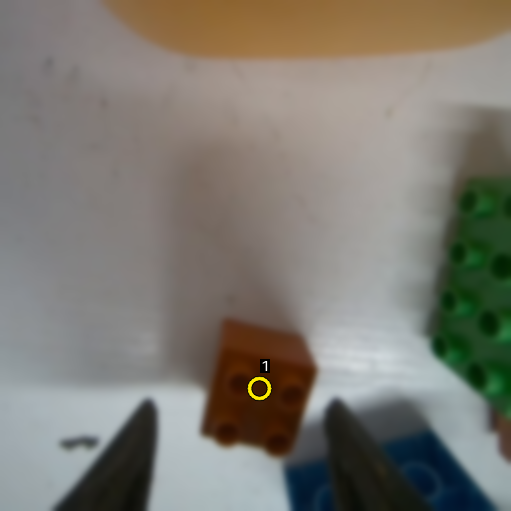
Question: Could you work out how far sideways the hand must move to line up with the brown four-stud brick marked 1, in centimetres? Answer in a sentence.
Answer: That's 0.7 centimeters right.

